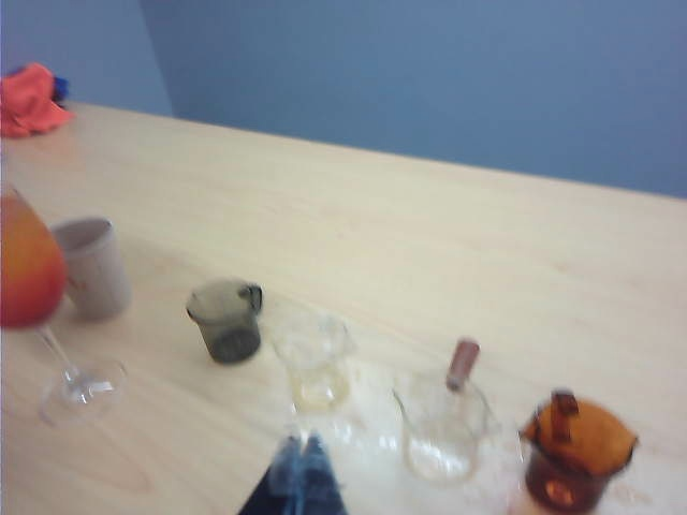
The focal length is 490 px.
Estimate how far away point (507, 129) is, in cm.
169.9
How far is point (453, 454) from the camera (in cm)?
37.2
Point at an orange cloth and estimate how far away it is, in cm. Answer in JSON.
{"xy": [29, 100], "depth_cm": 98.6}
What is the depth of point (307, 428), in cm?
40.0
